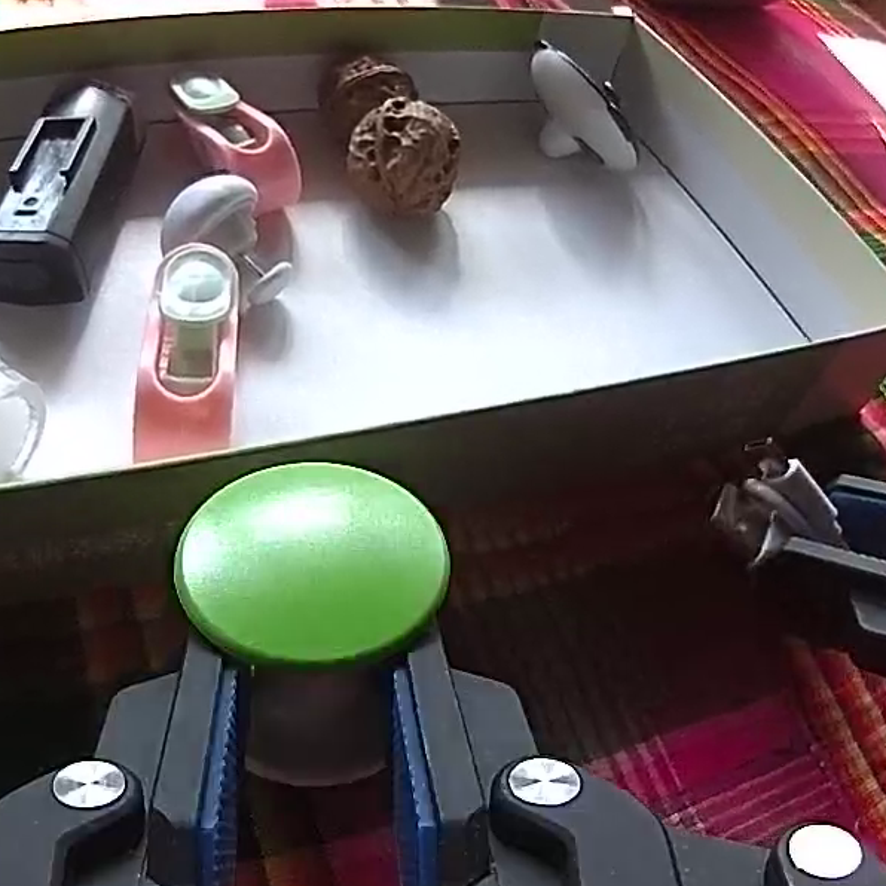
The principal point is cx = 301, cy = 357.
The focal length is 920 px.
Q: Give me the signed offset of the walnut-like ball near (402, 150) from the camera along each of the axes x forward, y right, z down, in meters.
A: (0.223, 0.024, -0.055)
